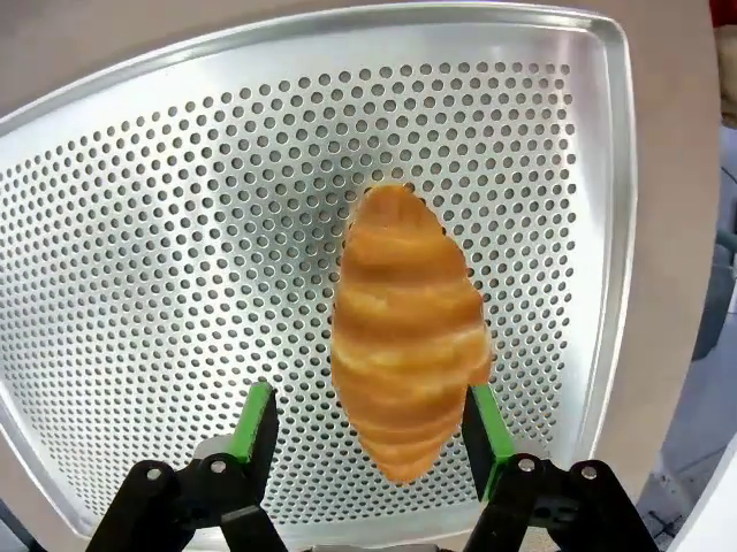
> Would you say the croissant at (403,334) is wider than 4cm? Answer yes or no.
Yes
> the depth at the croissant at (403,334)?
149mm
